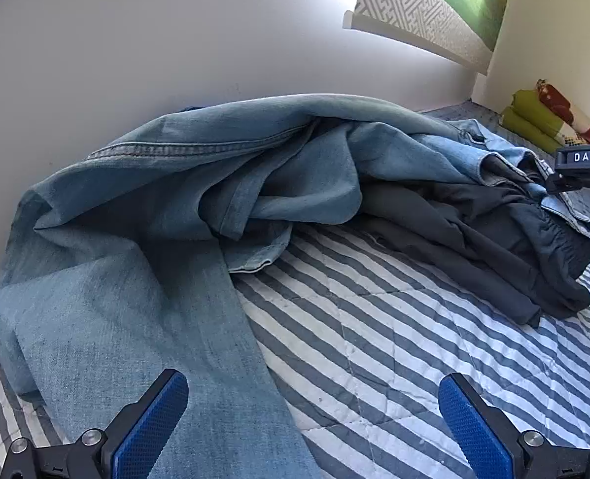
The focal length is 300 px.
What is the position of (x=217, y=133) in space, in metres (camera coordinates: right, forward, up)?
(-0.058, 0.211, 0.079)

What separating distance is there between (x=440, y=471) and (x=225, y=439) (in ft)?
0.487

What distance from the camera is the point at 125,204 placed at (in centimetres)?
23.6

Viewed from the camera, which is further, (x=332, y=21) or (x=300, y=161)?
(x=332, y=21)

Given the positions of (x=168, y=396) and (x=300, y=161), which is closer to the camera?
(x=168, y=396)

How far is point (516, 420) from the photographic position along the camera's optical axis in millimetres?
165

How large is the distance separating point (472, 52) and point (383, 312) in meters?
1.210

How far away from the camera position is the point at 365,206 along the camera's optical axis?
0.307 metres

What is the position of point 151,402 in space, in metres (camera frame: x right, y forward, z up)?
(-0.048, 0.079, -0.051)

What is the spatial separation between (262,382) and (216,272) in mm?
110

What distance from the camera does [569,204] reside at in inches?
8.42

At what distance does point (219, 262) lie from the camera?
26.4cm

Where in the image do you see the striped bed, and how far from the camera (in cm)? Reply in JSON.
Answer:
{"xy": [411, 351], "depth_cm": 22.2}

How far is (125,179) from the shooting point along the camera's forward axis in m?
0.197

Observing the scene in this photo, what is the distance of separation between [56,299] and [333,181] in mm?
235

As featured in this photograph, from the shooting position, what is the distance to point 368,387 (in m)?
0.198

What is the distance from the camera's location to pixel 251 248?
0.284m

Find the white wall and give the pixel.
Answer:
(116,46)

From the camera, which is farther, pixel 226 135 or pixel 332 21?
pixel 332 21
